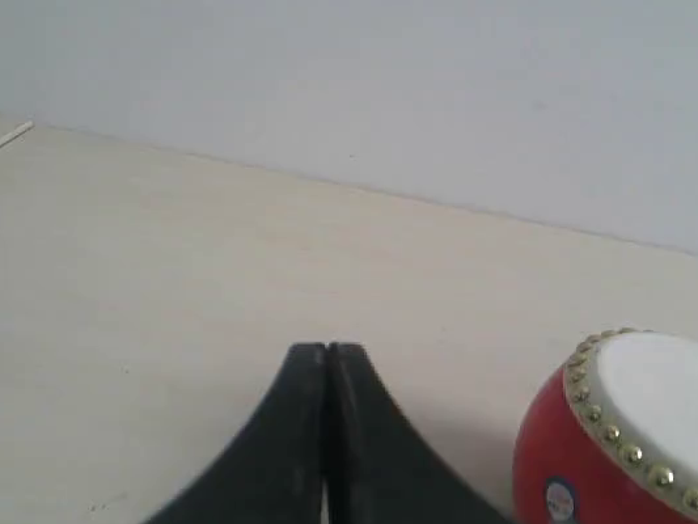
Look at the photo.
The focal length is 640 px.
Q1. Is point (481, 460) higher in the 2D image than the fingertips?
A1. No.

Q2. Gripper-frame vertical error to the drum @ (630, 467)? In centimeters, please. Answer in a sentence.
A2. For the arm to point straight at the drum @ (630, 467), its up/down shift in the gripper frame is 11.5 cm down.

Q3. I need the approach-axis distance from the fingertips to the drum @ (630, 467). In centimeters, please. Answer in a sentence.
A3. The along-axis distance from the fingertips to the drum @ (630, 467) works out to 11.1 cm.

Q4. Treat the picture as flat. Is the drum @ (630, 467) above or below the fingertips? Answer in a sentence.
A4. The drum @ (630, 467) appears below the fingertips in the picture.

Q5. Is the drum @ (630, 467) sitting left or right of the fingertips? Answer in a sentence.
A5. The lateral correction needed for the drum @ (630, 467) is to the right.

